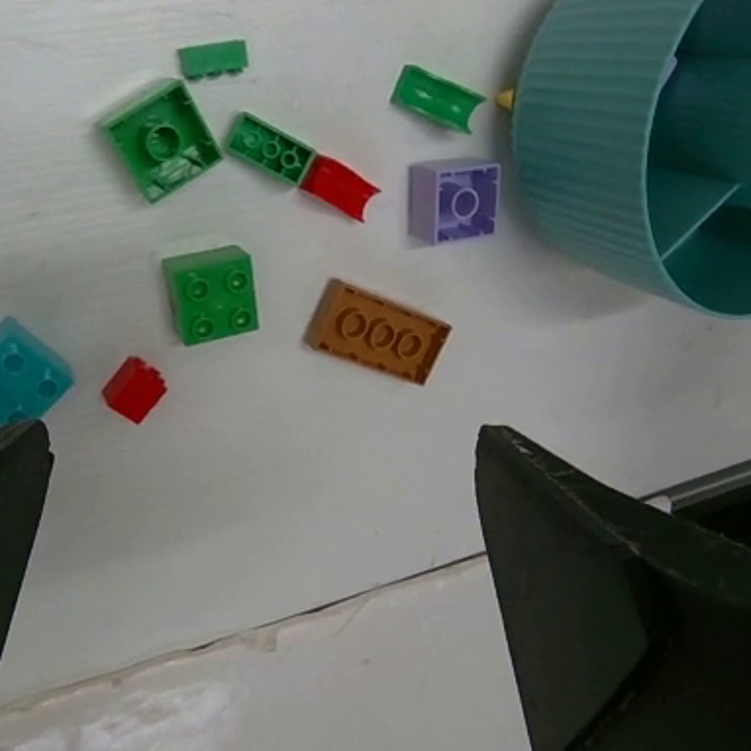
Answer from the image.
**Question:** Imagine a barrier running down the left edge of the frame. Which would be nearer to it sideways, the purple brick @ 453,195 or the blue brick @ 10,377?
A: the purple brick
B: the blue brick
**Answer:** B

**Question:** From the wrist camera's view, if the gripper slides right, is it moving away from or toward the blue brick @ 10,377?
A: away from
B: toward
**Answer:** A

